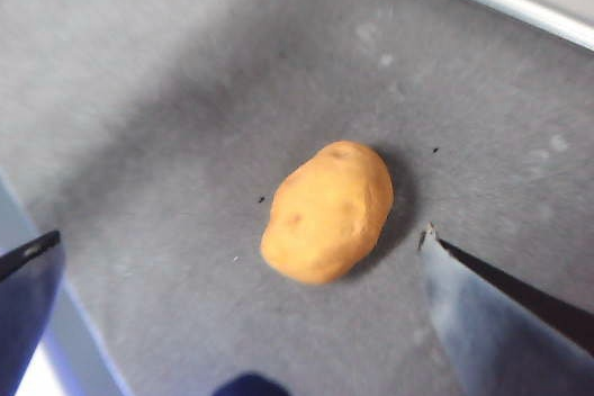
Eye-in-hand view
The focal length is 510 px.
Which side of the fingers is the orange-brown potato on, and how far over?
right 4.9 centimeters
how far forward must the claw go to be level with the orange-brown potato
approximately 13.8 centimeters
